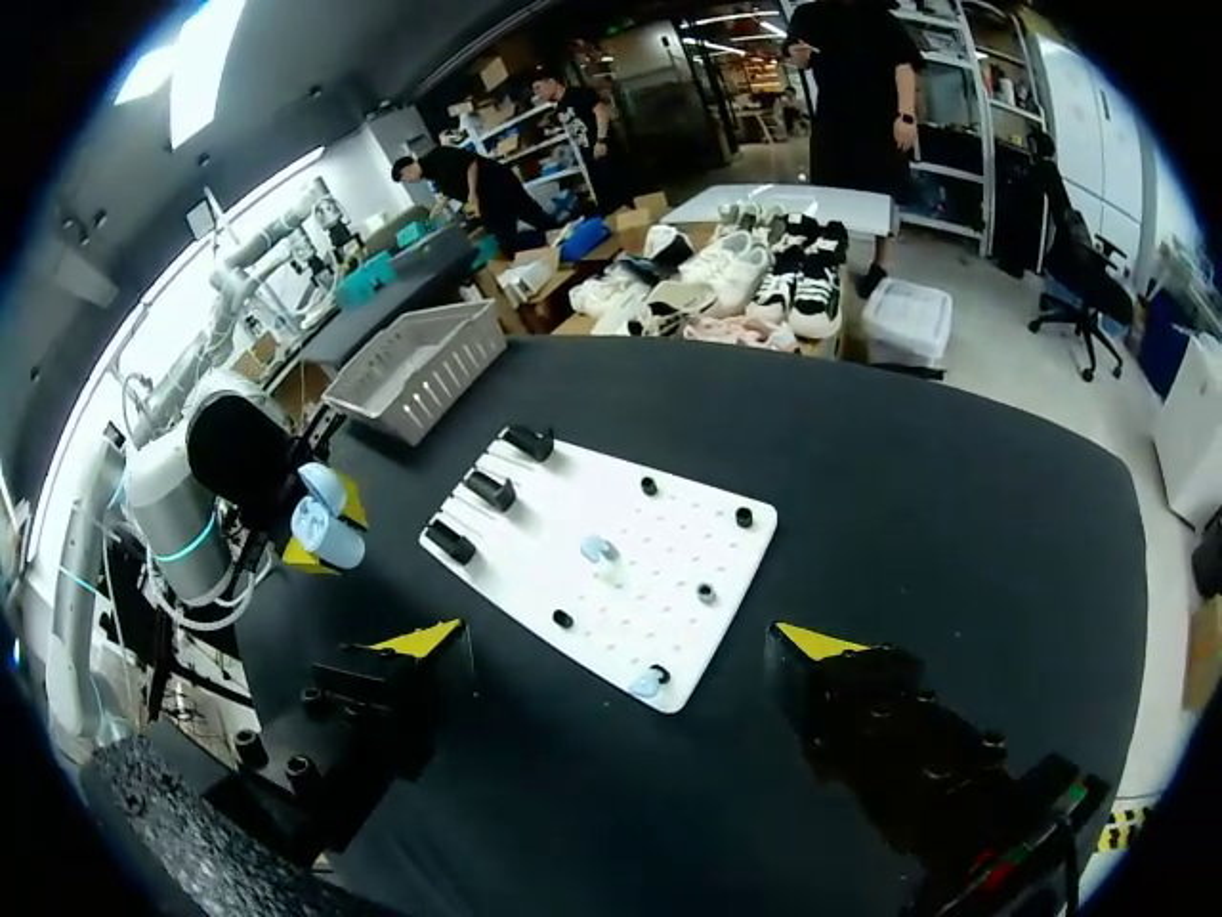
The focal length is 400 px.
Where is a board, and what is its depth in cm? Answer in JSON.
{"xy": [692, 530], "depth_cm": 28.5}
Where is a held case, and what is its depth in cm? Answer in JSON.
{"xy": [329, 530], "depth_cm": 16.4}
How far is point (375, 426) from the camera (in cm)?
55.0
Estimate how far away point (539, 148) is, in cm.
264.5
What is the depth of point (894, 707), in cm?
5.1
